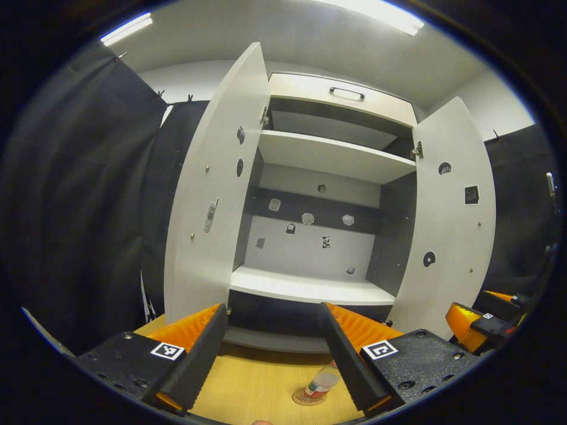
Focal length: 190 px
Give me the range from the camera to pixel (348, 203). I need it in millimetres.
711 mm.
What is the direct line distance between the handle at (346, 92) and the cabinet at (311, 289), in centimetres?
69.3 cm.
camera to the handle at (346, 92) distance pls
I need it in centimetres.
47.6 cm.
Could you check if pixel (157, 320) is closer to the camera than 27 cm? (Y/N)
N.
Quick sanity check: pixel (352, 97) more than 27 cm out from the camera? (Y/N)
Y.
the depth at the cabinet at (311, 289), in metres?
0.467 m.
